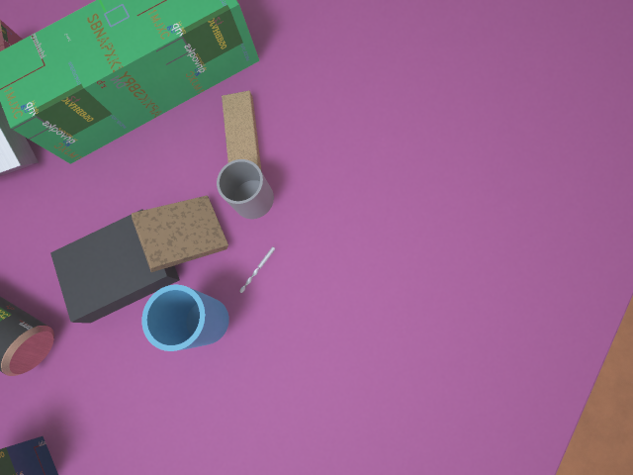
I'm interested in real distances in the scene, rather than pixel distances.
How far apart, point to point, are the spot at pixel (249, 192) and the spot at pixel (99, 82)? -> 17.6 cm
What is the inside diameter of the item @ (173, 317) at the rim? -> 4.5 cm
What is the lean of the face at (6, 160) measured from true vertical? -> 59°
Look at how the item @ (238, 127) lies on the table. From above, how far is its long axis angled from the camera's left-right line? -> 82°
